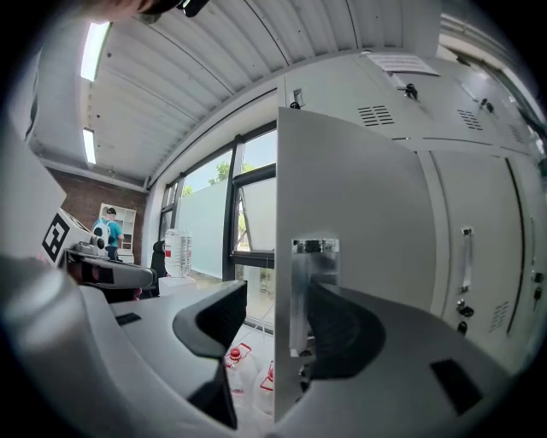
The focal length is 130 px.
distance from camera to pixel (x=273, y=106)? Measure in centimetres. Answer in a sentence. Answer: The estimated depth of pixel (x=273, y=106) from the camera is 111.1 cm.
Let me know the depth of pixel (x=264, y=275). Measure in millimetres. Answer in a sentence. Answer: Looking through the camera, pixel (x=264, y=275) is about 1231 mm away.
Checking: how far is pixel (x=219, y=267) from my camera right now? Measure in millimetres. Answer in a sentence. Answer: The camera is separated from pixel (x=219, y=267) by 1455 mm.
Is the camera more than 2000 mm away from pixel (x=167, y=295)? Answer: no
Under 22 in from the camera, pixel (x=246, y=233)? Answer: no
